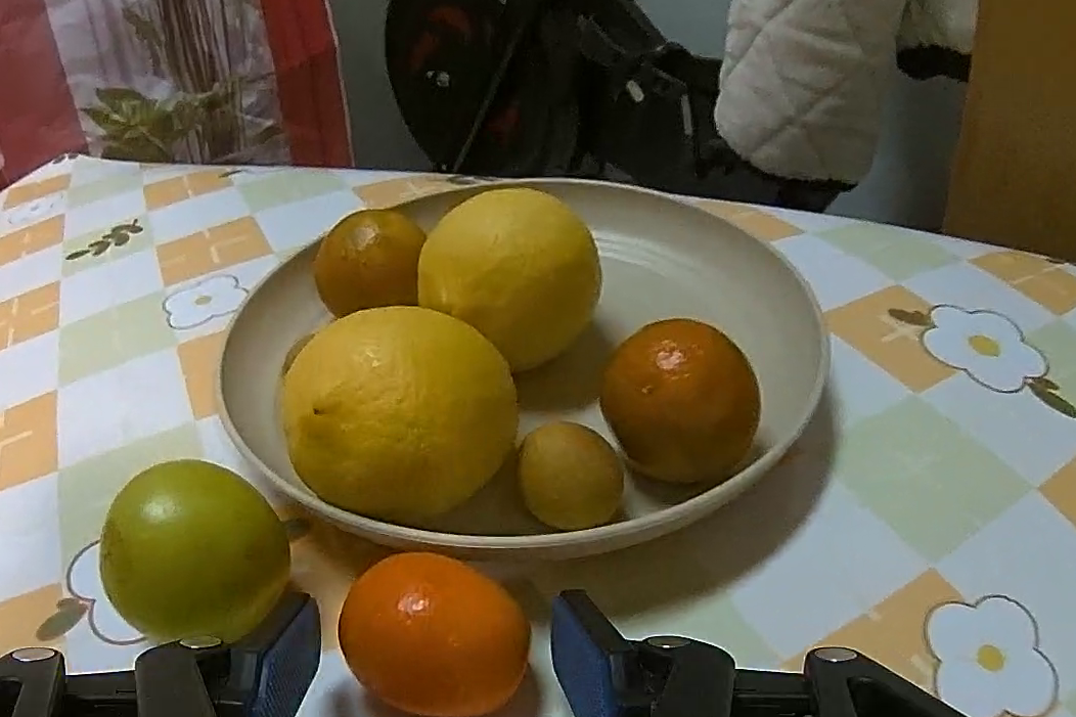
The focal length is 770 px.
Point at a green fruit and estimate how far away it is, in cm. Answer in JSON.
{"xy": [194, 551], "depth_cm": 16.5}
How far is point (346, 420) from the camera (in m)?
0.172
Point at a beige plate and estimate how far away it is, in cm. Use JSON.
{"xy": [672, 260], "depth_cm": 28.2}
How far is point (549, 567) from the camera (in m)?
0.195
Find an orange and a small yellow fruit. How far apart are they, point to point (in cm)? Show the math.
Orange: pixel (433, 634), depth ≈ 15.2 cm
Small yellow fruit: pixel (570, 473), depth ≈ 18.6 cm
Offset across the image ≈ 4.6 cm
Depth offset = 18.6 − 15.2 = 3.4 cm
Total distance = √(offset across the image² + depth offset²) = √(4.6² + 3.4²) = 5.7 cm
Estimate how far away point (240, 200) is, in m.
0.409
